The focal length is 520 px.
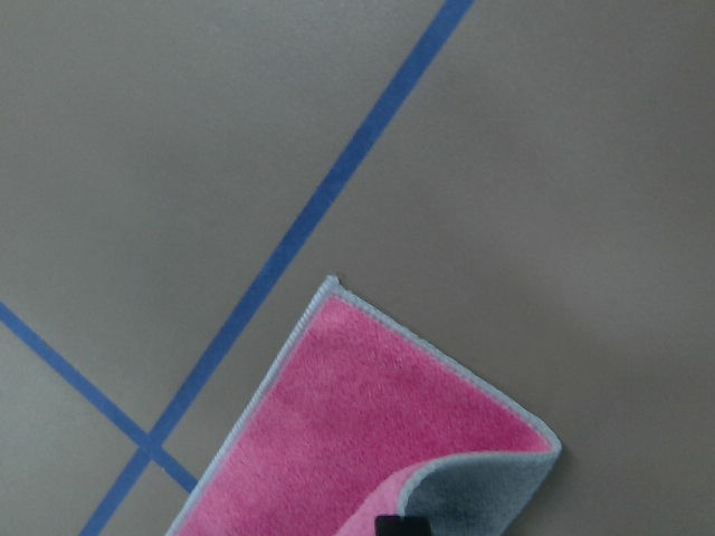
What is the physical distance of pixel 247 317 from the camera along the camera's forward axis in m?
0.26

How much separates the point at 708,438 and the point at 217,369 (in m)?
0.23

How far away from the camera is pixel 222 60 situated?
0.811 ft

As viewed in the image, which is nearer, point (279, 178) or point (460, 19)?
point (460, 19)

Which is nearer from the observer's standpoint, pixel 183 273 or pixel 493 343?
pixel 493 343

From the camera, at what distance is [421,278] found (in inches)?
9.34

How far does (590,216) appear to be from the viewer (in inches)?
8.52

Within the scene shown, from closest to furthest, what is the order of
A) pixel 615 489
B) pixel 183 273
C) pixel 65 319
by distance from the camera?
pixel 615 489
pixel 183 273
pixel 65 319

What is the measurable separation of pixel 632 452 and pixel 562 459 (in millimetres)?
29

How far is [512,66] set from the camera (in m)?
0.22

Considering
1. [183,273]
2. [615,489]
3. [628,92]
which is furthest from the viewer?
[183,273]

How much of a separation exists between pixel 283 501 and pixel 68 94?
0.792ft

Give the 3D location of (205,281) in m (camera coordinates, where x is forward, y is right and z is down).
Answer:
(0.265, -0.078, 0.008)

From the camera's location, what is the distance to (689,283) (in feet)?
0.69

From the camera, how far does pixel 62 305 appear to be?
0.949 ft

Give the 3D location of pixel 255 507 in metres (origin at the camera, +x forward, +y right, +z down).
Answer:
(0.272, -0.054, 0.127)

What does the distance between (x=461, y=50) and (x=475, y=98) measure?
21 millimetres

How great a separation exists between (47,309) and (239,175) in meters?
0.14

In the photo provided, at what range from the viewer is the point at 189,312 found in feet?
0.88

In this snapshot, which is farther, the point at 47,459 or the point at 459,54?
the point at 47,459

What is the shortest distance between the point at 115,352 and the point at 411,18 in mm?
229

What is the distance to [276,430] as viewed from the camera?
26.4 centimetres

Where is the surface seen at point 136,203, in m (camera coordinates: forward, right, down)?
(0.269, -0.115, -0.033)
